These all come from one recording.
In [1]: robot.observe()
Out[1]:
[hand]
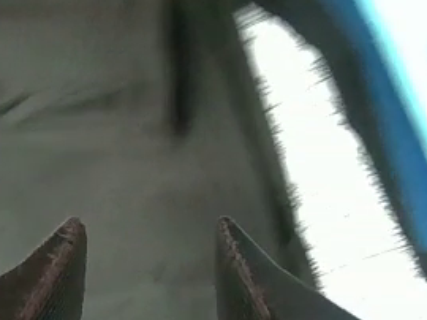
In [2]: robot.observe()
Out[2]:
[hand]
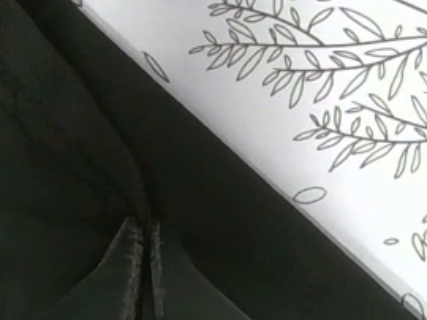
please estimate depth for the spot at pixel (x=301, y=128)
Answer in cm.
14.1 cm
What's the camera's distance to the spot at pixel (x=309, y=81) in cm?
13.7 cm
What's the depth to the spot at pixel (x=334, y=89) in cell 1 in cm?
18.9 cm
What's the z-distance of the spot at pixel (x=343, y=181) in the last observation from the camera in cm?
14.4 cm
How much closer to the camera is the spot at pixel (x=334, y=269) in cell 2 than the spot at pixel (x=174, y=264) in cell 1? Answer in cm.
8.0 cm
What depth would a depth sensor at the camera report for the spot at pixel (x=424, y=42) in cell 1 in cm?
14.1 cm
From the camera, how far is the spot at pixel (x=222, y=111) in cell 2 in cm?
14.1 cm
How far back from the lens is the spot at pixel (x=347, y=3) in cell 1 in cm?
15.1 cm
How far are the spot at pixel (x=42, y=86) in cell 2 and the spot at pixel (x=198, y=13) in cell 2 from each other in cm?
3.8 cm
